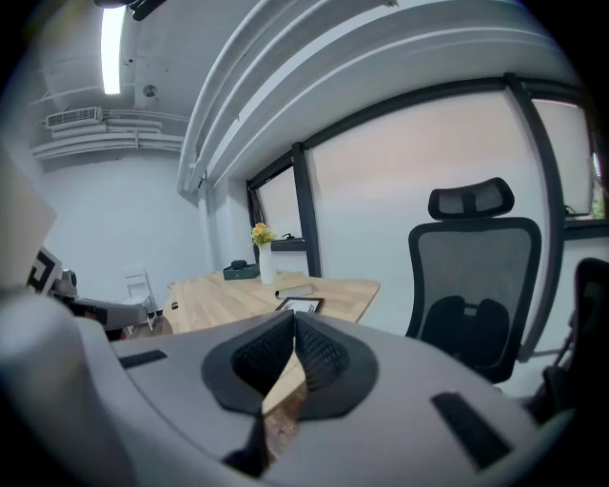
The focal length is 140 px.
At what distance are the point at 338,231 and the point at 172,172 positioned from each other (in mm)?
2778

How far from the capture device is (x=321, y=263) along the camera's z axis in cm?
121.8

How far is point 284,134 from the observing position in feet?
3.264

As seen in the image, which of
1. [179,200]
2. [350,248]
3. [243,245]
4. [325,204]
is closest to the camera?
[350,248]

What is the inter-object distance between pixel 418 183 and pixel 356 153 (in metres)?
0.463

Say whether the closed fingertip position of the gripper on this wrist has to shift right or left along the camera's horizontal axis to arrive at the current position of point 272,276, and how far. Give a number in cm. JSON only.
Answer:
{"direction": "left", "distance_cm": 13.8}

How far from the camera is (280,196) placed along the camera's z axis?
149.3cm

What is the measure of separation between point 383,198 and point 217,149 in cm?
182.5

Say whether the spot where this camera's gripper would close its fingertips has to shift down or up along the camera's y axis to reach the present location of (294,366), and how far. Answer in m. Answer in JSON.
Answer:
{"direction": "down", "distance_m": 0.195}

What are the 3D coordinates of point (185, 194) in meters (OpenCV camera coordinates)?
(-1.928, -0.834, 2.005)

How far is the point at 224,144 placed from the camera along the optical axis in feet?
4.227

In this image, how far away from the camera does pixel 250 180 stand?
5.703ft

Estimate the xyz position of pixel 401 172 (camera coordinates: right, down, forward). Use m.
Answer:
(0.622, -0.431, 0.713)

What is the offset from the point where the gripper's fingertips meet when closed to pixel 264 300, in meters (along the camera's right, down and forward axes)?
(-0.143, 0.194, 0.486)

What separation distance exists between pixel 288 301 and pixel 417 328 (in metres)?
0.513

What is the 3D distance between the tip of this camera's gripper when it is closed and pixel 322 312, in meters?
0.384

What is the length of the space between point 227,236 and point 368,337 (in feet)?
6.396

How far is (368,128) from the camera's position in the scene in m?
0.781

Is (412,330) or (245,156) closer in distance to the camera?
(412,330)

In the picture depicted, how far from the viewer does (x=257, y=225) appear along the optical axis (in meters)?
0.699

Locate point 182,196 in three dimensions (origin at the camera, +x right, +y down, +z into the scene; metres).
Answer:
(-1.957, -0.793, 1.971)

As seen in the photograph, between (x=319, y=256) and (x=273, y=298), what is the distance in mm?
685

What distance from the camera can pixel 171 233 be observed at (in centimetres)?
186.7

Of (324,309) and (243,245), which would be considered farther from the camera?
(243,245)

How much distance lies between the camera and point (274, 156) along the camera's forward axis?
1.296 m

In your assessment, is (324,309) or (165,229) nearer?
(324,309)

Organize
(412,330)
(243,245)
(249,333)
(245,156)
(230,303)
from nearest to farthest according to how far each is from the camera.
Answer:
1. (249,333)
2. (412,330)
3. (230,303)
4. (245,156)
5. (243,245)
